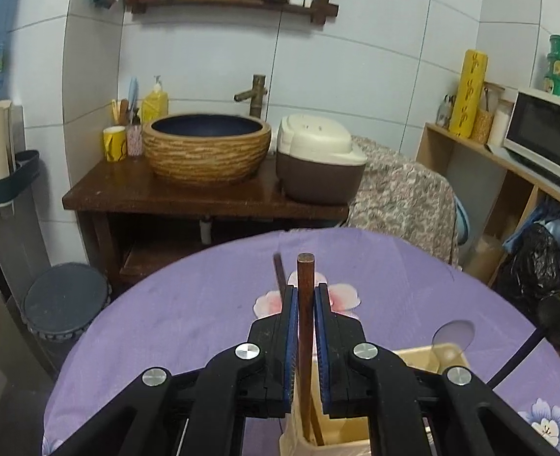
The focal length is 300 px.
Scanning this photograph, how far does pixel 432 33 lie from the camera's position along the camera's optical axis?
37.02 inches

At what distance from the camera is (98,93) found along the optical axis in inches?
31.03

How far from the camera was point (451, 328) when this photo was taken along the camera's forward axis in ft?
0.637

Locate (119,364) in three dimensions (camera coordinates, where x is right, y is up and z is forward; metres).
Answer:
(-0.204, -0.170, 0.310)

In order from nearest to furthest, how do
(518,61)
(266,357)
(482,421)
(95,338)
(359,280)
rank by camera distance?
(482,421) → (266,357) → (95,338) → (359,280) → (518,61)

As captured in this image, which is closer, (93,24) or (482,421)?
(482,421)

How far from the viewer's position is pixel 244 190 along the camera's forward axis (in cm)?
78.8

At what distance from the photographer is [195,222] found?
1.111 meters

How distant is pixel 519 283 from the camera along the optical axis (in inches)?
24.22

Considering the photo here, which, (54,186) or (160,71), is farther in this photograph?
(160,71)

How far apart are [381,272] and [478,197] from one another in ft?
2.851

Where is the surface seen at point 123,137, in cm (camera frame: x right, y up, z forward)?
(-53.0, 29.4, 88.3)

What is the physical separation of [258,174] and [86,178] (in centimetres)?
53.3

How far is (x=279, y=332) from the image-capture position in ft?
0.289

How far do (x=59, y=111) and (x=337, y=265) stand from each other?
2.564 ft

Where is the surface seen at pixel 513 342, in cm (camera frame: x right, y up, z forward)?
(39.4, -20.3, 37.6)

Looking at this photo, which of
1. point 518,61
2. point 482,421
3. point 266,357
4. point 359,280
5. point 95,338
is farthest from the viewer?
point 518,61

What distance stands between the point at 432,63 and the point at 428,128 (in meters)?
0.295

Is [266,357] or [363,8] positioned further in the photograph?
[363,8]

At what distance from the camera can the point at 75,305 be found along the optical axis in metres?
0.665

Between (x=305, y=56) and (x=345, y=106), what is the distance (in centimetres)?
25.5

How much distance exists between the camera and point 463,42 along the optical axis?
3.150 feet

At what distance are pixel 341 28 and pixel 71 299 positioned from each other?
4.117 feet
